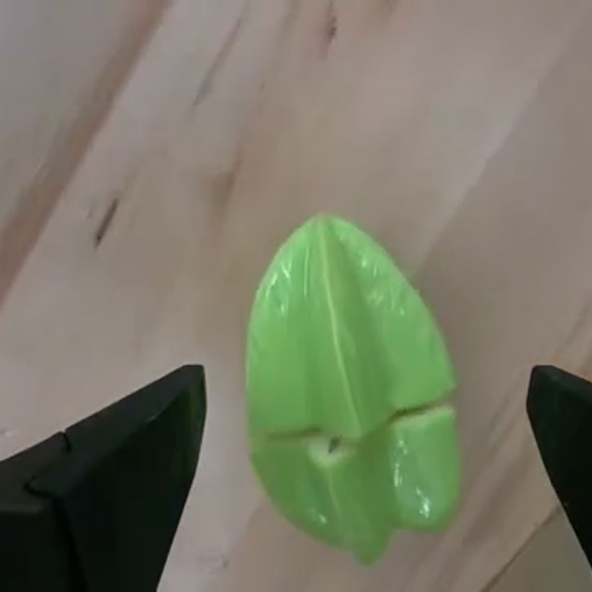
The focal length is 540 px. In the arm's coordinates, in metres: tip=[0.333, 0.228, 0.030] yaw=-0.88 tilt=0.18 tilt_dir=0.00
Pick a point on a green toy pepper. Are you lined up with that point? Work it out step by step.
Green toy pepper: at (351, 377)
Going straight down, the gripper lands at: (377, 389)
Gap right in the picture ~ -0.006 m
Gap up in the picture ~ 0.002 m
Picture right, in the arm's axes = (cos(yaw), sin(yaw)) = (cos(-0.88), sin(-0.88)) = (0.637, -0.771)
Picture up, in the arm's axes = (-sin(yaw), cos(yaw)) = (0.771, 0.637)
Move = gap right * picture right + gap up * picture up = -0.006 * (0.637, -0.771) + 0.002 * (0.771, 0.637) = (-0.002, 0.006) m
Goal = tip + move = (0.333, 0.228) + (-0.002, 0.006) = (0.331, 0.234) m
Distance to move = sqrt((-0.002)**2 + 0.006**2) = 0.006 m
Lined up (within 0.02 m)? 0.006 < 0.02, so yes
